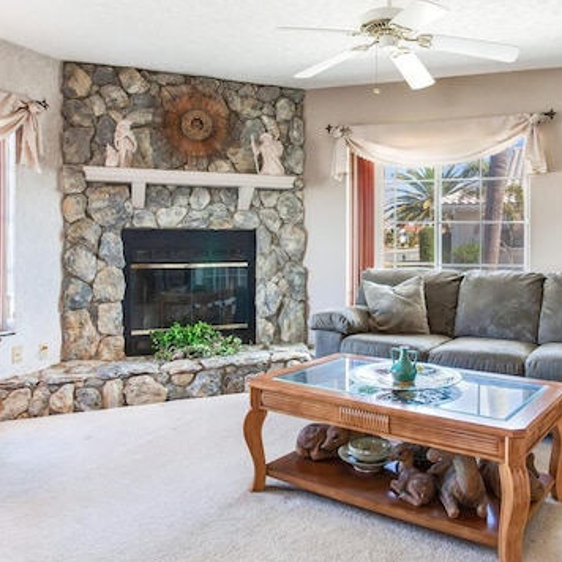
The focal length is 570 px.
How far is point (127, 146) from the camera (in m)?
4.227
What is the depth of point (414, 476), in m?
2.227
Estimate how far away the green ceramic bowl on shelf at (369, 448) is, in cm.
250.6
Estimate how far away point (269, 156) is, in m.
4.652
